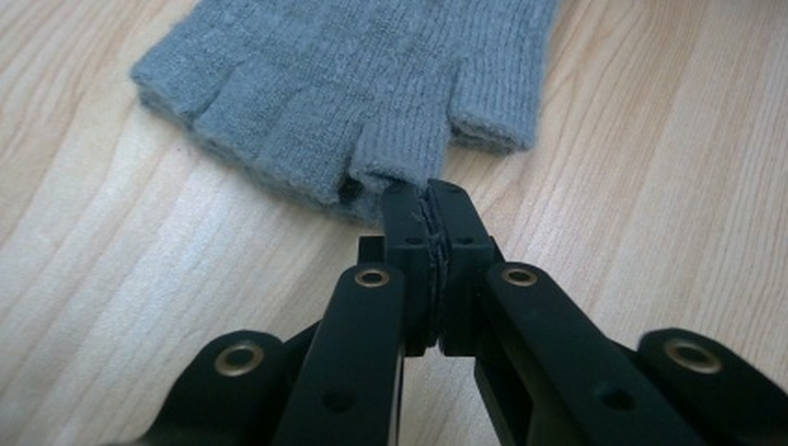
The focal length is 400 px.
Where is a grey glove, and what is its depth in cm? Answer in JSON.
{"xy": [326, 90], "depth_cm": 11.8}
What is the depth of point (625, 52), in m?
0.16
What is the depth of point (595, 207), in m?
0.13
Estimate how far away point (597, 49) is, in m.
0.16
